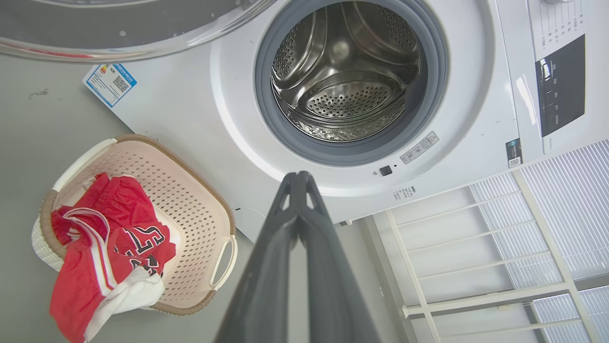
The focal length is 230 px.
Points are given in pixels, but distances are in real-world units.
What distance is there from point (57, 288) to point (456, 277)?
2.249m

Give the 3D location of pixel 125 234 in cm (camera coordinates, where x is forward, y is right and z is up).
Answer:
(37.6, -28.8, -11.3)

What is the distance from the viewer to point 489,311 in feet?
5.364

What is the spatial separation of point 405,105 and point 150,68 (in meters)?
0.499

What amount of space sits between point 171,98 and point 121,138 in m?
0.131

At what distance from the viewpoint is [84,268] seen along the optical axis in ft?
0.874

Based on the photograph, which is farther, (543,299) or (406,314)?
(406,314)

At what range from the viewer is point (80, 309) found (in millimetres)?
255

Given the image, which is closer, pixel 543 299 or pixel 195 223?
pixel 195 223

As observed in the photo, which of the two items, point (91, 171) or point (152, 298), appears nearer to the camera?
point (152, 298)

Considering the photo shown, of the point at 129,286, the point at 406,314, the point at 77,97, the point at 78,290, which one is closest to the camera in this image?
the point at 78,290

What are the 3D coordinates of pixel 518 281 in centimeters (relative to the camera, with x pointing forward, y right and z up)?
(151.5, 148.2, -79.4)

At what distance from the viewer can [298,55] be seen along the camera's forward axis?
75.2cm

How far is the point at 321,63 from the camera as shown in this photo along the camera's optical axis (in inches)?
30.11

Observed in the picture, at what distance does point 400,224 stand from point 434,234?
0.859 ft

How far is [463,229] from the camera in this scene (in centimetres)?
174.9

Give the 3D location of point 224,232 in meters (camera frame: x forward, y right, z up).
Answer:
(0.522, -0.172, -0.151)

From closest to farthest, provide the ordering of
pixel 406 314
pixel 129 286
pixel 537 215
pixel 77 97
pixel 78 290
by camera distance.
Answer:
1. pixel 78 290
2. pixel 129 286
3. pixel 77 97
4. pixel 537 215
5. pixel 406 314

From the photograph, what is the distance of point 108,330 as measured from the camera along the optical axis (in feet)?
1.280

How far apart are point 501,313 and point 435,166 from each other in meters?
1.927

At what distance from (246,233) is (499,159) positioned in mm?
658

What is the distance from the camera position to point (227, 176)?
57.5 centimetres

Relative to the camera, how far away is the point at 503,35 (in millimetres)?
337
